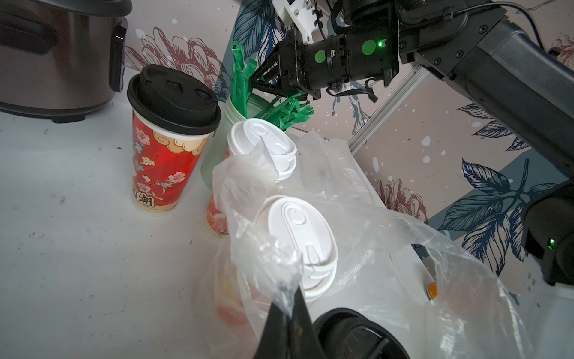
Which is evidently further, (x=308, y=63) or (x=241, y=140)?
(x=308, y=63)

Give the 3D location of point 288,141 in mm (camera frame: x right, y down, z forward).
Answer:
(2, -47, 262)

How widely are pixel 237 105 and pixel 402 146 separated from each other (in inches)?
28.11

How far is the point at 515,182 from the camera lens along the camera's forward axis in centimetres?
52.1

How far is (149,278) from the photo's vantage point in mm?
247

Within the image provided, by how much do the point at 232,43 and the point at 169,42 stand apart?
6.07 inches

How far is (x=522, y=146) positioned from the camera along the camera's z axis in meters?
0.518

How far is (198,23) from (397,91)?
733mm

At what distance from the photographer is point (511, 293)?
0.514 m

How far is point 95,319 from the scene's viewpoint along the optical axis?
20.4 cm

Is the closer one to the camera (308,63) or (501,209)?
(308,63)

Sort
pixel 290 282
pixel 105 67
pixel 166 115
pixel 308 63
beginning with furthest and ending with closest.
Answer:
pixel 105 67
pixel 308 63
pixel 166 115
pixel 290 282

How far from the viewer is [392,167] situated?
80.9cm

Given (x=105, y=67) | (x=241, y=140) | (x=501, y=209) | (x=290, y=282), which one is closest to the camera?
(x=290, y=282)

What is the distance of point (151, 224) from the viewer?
0.937ft

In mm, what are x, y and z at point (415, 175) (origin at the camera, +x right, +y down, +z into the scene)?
(463, -15, 731)

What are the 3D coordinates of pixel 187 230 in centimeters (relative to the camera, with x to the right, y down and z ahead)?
(-15.2, 7.2, 30.9)

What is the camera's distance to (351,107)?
0.829 meters

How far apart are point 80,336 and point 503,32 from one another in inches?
18.44

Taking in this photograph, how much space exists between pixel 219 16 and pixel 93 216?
49.5 centimetres

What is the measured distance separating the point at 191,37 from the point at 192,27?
0.070 feet

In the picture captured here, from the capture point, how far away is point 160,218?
0.297 metres

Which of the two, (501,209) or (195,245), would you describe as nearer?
(195,245)
